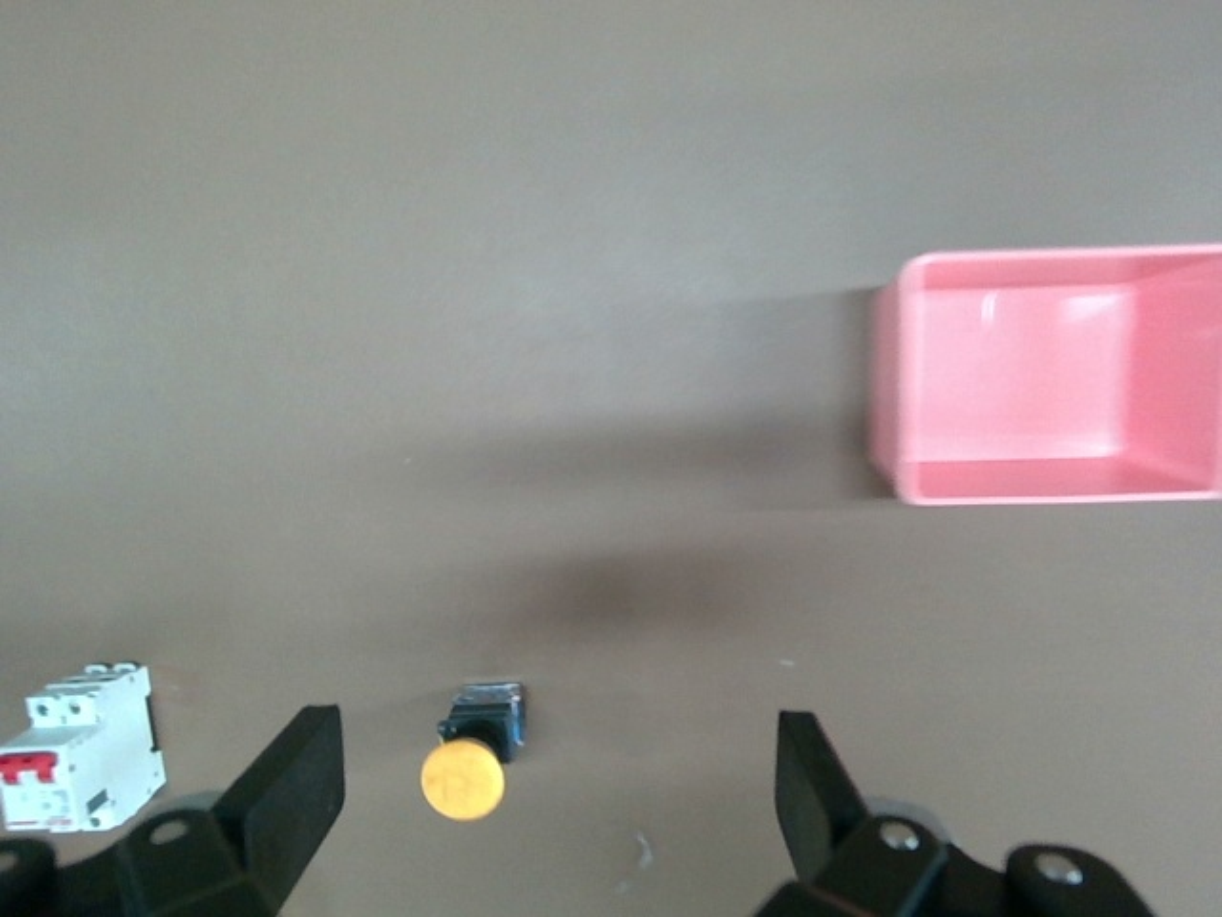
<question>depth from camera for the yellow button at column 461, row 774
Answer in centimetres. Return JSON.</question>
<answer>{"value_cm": 33.4}</answer>
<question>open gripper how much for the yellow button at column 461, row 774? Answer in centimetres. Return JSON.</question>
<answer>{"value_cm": 3.8}</answer>
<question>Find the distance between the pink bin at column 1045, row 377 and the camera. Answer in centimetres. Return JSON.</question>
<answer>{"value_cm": 38.7}</answer>
